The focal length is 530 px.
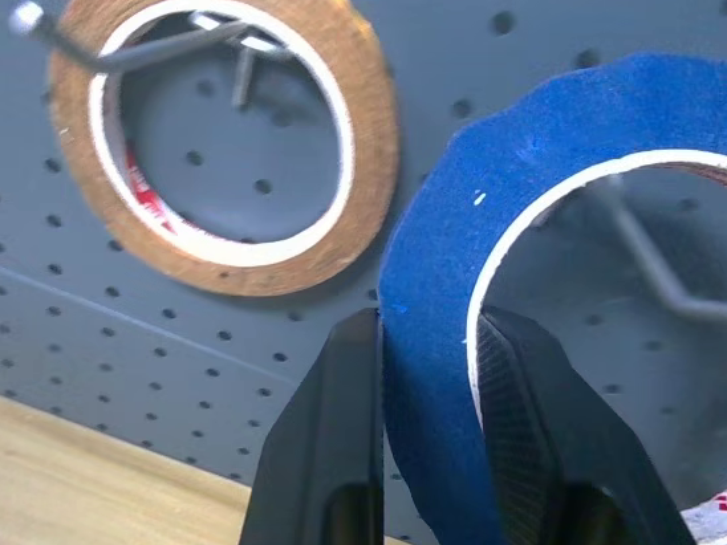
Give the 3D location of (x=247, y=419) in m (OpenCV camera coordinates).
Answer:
(-0.053, 0.067, 0.239)

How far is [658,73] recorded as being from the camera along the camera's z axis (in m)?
0.094

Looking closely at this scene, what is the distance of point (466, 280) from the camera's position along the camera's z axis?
9.6 centimetres

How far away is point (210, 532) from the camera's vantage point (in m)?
0.256

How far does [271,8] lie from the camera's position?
13.5 cm

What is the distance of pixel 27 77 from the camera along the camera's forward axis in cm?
16.1

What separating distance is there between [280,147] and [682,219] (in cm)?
11.7

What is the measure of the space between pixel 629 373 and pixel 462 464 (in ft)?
0.376

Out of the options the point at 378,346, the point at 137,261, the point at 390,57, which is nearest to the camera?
the point at 378,346

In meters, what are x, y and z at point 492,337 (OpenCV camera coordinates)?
(0.022, 0.011, 0.087)

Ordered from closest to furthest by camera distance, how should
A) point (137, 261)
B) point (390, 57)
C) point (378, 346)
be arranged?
point (378, 346), point (390, 57), point (137, 261)

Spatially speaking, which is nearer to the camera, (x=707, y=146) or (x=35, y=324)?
(x=707, y=146)

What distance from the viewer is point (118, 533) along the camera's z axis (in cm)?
24.4

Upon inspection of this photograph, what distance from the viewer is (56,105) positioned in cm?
15.5

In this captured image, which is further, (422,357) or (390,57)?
(390,57)

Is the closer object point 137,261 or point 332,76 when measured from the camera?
point 332,76

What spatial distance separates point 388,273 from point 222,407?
0.546 ft

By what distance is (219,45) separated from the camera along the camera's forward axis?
0.471 ft

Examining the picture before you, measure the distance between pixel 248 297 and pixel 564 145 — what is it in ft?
0.428

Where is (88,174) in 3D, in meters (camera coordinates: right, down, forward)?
(-0.087, -0.031, 0.166)

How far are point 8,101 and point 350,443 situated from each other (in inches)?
6.66

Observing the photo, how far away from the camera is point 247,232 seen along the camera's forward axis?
6.99 inches

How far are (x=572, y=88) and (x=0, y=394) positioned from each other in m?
0.289
